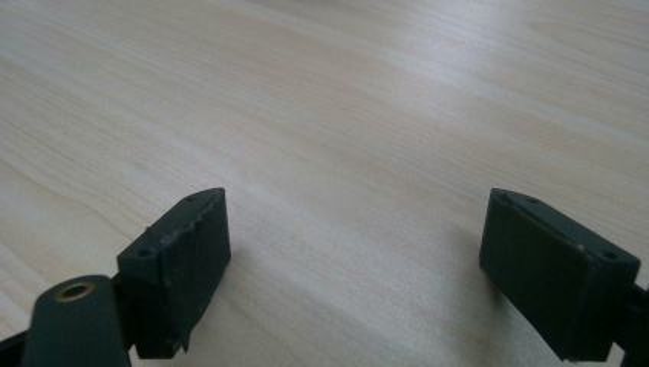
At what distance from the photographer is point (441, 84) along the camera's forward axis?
0.475 ft

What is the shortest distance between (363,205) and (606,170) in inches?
3.71

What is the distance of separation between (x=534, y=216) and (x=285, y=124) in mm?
91

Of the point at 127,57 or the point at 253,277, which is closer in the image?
the point at 253,277

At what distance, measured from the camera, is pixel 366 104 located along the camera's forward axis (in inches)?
5.44

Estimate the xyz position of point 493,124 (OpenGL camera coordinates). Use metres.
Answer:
(0.069, 0.024, -0.134)

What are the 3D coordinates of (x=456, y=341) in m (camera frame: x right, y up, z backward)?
(0.038, -0.045, -0.094)

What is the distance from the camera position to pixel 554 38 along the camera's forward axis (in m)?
0.162

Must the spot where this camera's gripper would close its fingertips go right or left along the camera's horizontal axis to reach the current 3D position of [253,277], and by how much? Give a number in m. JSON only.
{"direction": "left", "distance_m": 0.030}

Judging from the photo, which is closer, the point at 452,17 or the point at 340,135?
the point at 340,135

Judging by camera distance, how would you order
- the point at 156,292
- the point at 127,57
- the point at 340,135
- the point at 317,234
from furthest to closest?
the point at 127,57 > the point at 340,135 > the point at 317,234 > the point at 156,292

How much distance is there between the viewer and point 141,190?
11.7cm

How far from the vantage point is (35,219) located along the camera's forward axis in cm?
11.1

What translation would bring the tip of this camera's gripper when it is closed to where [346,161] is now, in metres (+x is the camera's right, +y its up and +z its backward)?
(0.000, 0.017, -0.011)

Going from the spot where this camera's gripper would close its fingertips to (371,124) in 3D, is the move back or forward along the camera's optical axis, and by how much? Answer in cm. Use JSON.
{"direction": "forward", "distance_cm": 2.0}

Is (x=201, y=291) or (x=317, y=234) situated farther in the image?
(x=317, y=234)

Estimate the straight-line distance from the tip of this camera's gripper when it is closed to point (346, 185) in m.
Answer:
0.010

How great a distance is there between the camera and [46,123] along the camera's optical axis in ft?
0.433

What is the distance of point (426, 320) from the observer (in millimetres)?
96

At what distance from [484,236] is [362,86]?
8.3 cm

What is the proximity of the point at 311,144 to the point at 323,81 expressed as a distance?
3.5 centimetres

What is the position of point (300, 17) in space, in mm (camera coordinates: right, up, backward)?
(-11, 85, -168)

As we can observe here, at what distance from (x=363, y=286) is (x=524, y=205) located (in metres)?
0.050

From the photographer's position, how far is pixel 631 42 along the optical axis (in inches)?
6.35

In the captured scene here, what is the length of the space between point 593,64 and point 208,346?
196 millimetres

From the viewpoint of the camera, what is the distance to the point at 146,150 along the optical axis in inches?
4.94

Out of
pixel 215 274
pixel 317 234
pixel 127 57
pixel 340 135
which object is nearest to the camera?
pixel 215 274
